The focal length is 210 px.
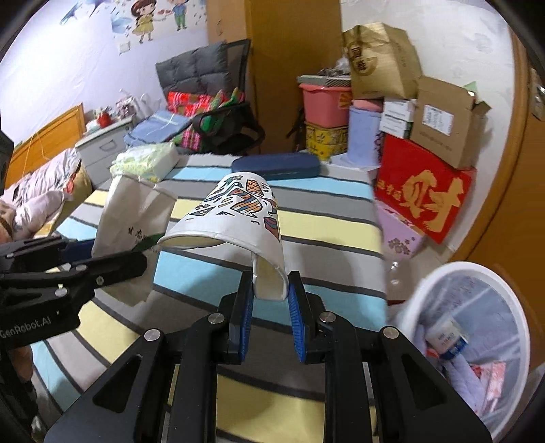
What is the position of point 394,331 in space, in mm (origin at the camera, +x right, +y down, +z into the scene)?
(47, 39, 60)

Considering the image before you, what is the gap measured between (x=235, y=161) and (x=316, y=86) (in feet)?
2.271

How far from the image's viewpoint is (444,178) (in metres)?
0.512

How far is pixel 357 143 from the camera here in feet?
2.652

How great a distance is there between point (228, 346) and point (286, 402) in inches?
3.92

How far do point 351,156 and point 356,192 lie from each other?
26.98 inches

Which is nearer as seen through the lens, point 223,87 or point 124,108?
point 223,87

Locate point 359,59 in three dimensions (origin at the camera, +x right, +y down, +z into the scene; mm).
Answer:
(338, -612, 534)

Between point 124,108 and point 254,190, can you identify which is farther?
point 124,108

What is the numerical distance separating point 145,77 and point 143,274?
5.226 feet

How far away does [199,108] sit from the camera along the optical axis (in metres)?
0.729

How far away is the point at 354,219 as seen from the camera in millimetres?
250

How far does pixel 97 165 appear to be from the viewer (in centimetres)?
87.9

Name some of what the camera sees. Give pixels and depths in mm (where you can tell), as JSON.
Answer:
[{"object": "white bin", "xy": [477, 272]}, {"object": "patterned paper cup", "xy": [235, 218], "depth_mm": 94}]

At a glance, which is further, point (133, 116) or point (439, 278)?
point (133, 116)

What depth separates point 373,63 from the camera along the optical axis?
0.501 m

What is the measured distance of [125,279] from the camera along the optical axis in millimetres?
105

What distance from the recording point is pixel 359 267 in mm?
196
